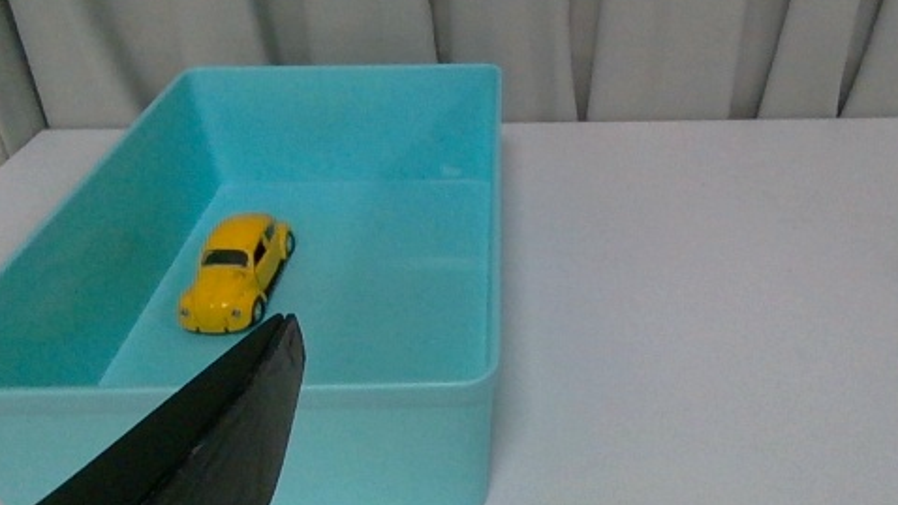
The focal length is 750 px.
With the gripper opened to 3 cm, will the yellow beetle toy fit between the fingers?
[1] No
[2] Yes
1
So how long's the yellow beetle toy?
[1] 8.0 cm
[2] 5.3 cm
1
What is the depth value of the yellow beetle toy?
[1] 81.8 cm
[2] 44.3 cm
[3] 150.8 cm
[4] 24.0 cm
2
